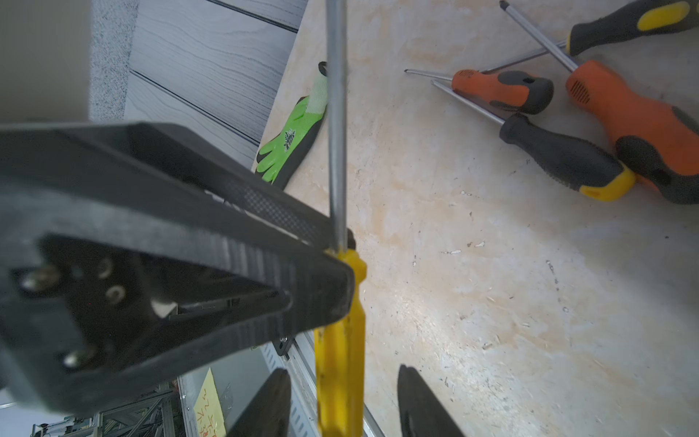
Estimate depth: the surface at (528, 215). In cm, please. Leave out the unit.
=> 19.3
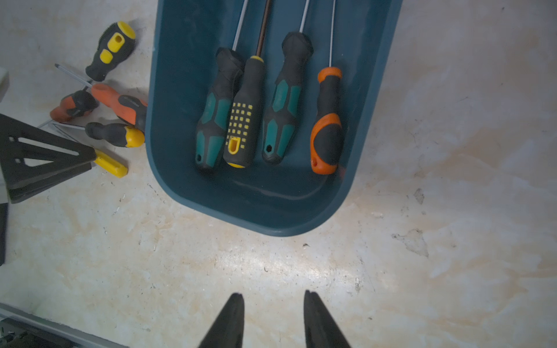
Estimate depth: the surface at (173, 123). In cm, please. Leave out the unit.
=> 17.4
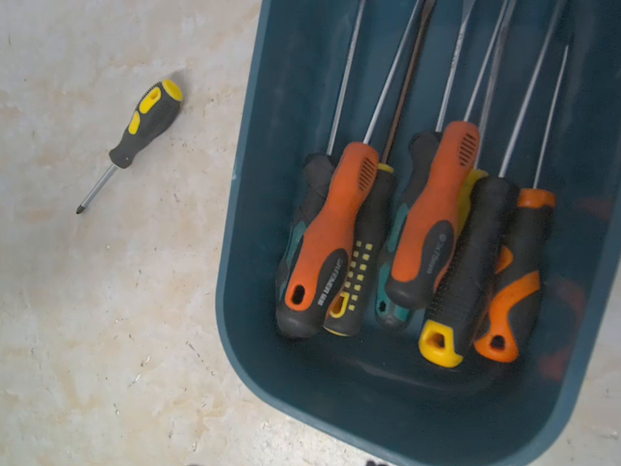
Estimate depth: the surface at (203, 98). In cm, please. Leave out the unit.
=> 29.0
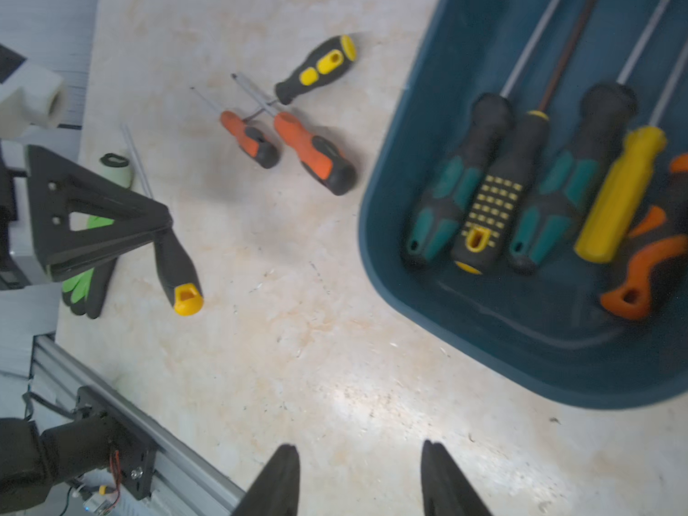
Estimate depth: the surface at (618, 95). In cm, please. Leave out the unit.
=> 15.1
